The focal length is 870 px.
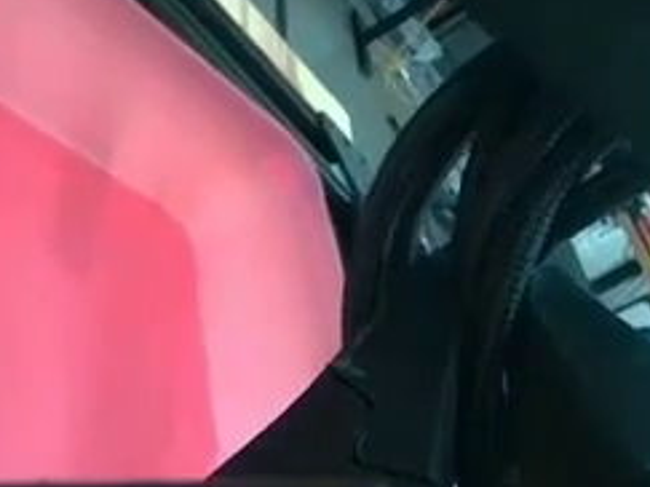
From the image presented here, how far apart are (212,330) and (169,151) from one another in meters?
0.081

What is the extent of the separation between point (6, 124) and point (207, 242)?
0.107 m

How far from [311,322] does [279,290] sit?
1.01 inches

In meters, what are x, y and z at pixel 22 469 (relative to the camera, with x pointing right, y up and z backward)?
(-0.088, -0.066, -0.275)

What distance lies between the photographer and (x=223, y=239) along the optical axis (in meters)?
0.415

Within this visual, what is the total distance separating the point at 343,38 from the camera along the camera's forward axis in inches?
170.93

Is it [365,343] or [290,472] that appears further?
[365,343]

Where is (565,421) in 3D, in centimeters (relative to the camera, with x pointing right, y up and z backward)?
(2.1, -1.6, -7.7)

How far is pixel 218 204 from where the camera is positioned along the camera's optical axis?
41.7 centimetres

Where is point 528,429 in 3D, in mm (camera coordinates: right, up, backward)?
(21, -19, -90)

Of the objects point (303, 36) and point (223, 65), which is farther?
point (303, 36)

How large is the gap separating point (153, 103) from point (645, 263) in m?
3.412

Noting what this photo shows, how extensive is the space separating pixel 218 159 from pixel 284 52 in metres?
0.298

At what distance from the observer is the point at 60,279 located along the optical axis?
0.333 m

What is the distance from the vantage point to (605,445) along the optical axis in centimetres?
6.7

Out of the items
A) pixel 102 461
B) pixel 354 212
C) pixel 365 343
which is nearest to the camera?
pixel 365 343

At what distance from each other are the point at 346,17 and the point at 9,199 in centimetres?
450.0

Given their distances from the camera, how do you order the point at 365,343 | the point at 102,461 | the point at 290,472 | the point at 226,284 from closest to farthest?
the point at 290,472 < the point at 365,343 < the point at 102,461 < the point at 226,284

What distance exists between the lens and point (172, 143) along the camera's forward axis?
394mm

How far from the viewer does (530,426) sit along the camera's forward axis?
89 millimetres

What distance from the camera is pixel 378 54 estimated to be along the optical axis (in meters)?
4.842

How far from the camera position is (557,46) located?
78 mm

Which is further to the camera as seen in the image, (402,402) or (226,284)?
(226,284)
